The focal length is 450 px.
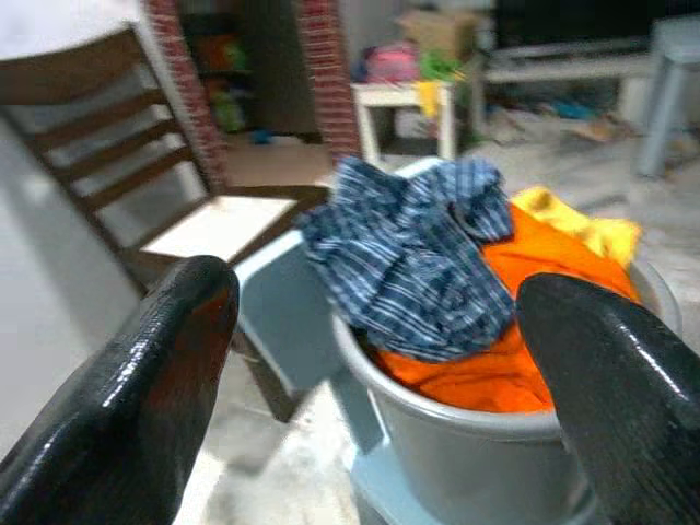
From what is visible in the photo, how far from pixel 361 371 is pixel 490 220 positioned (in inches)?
8.50

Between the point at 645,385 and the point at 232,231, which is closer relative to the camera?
the point at 645,385

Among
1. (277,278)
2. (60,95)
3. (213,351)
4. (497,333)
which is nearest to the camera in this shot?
(213,351)

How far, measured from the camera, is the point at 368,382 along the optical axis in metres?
0.41

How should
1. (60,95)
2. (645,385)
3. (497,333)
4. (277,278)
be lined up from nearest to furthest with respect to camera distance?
1. (645,385)
2. (497,333)
3. (277,278)
4. (60,95)

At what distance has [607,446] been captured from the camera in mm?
71

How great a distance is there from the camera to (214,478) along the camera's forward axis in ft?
3.26

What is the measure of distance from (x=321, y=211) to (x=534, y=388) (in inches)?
11.50

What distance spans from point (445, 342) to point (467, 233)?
0.400 feet

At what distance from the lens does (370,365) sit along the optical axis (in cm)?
42.5

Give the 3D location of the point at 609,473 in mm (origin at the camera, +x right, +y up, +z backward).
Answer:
(42, -34, -71)

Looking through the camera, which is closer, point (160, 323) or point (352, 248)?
point (160, 323)

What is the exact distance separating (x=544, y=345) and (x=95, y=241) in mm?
1193

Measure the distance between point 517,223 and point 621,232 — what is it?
0.13m

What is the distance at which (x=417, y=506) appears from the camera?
60.7 centimetres

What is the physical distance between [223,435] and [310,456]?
236mm

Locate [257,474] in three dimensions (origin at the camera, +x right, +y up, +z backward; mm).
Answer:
(-214, -469, -986)

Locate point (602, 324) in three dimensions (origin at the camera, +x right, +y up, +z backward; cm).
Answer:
(4.1, -1.0, -7.2)

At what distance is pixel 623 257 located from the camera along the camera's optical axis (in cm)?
49.1

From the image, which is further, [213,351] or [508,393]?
[508,393]

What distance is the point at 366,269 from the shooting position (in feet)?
1.52

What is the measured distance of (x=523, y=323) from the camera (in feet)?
0.34

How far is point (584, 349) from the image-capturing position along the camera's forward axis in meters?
0.08
